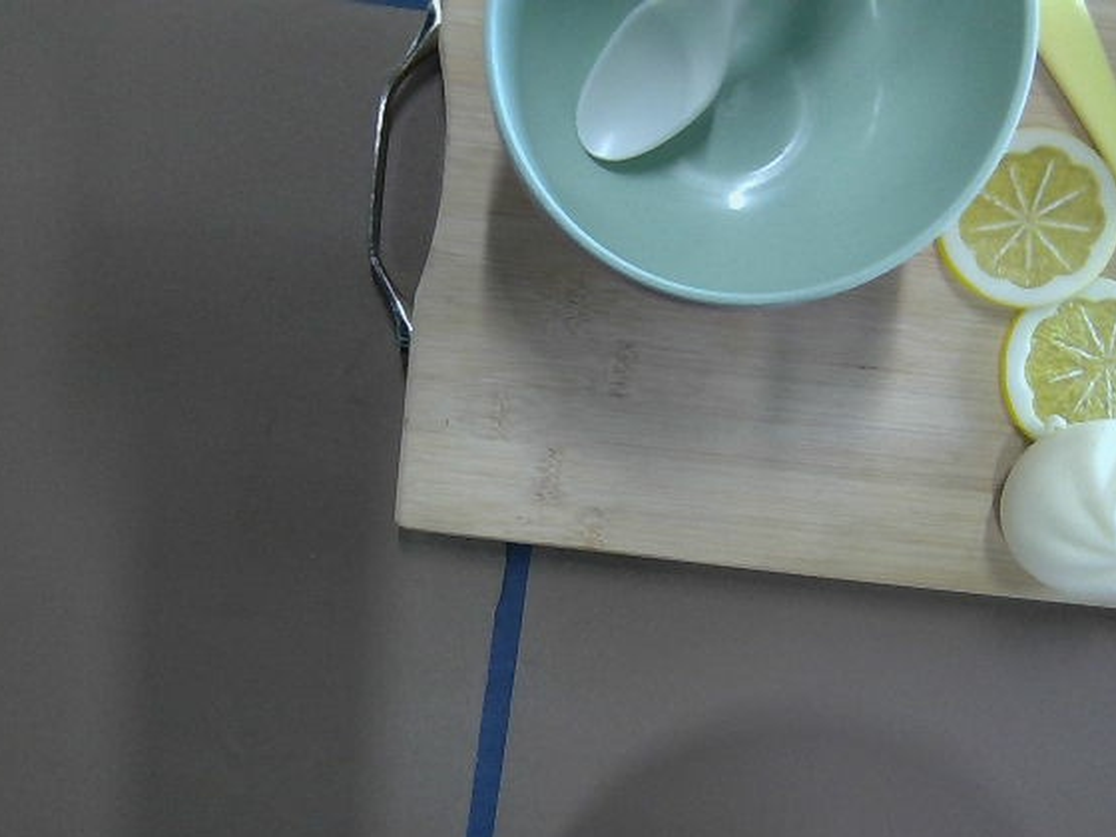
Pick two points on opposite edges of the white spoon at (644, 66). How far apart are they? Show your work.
Real size ≈ 3.5 cm
Edges: (605, 46), (711, 100)
Size in the image = sqrt((711 - 605)^2 + (100 - 46)^2) = 119 px
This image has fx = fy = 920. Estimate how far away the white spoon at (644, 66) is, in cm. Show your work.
Depth = focal length * real size / size in the image = 920 * 3.5 / 119 = 27.1 cm
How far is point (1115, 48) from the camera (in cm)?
30.2
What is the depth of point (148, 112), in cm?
31.1
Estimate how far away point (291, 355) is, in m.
0.320
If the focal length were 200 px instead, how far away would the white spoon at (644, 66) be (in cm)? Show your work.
Depth = focal length * real size / size in the image = 200 * 3.5 / 119 = 5.9 cm
